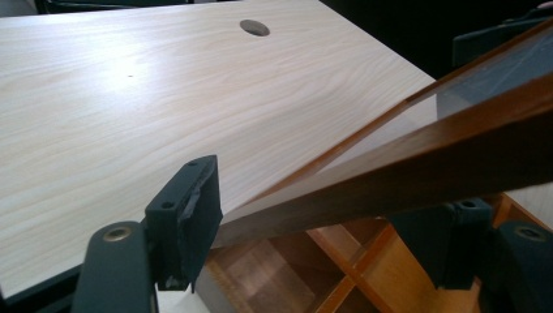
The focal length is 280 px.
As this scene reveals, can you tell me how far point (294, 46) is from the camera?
0.450 metres

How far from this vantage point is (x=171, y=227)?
0.234ft

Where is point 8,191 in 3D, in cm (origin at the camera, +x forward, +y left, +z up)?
(19.4, 18.5, -2.4)

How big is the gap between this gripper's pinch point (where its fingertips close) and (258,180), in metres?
0.152

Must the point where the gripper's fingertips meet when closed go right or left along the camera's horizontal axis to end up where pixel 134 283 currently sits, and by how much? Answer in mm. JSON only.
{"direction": "left", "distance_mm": 36}

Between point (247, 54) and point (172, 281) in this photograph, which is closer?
point (172, 281)

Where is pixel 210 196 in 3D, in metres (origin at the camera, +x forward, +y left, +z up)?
(0.094, 0.022, -0.013)

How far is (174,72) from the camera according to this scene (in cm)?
32.4

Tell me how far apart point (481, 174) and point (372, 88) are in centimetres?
42.5

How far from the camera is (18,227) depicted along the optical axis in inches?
7.16

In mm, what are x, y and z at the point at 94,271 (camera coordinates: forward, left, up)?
(56, 36, -23)

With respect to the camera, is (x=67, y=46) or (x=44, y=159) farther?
(x=67, y=46)

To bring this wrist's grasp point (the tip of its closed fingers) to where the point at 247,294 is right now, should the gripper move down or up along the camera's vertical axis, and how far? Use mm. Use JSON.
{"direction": "down", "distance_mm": 88}

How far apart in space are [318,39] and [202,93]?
0.271 meters

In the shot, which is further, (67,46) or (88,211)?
(67,46)

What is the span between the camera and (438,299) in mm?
227

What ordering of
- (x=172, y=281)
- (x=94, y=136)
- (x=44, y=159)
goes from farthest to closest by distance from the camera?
1. (x=94, y=136)
2. (x=44, y=159)
3. (x=172, y=281)

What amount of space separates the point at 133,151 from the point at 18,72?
0.138 metres

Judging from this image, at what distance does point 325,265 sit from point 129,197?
16.1cm

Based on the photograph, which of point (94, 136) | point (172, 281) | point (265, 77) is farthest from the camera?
point (265, 77)

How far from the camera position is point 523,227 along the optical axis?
0.065 meters

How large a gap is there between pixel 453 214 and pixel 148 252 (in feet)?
0.236

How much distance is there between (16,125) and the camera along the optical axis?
0.741ft

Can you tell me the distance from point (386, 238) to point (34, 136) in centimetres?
30.5

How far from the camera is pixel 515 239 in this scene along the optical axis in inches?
2.41

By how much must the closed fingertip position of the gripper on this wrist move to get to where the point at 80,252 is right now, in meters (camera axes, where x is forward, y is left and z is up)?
(0.069, 0.137, -0.055)

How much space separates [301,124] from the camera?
0.332 m
